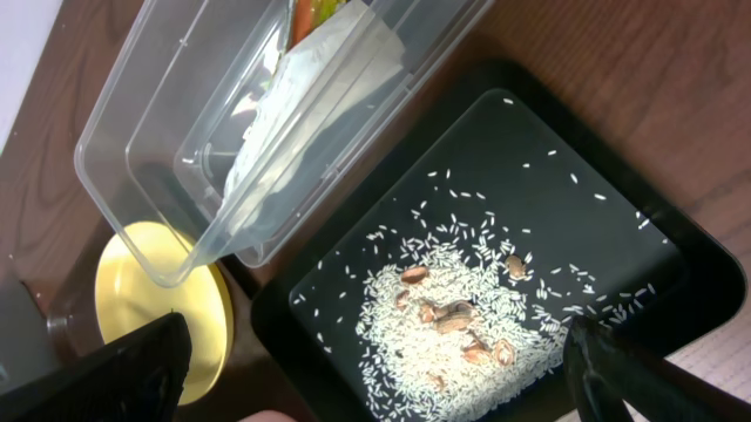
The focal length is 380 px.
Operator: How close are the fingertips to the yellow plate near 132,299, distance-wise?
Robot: 41.5 centimeters
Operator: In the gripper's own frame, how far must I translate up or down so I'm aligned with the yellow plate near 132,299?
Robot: down: 18.9 centimeters
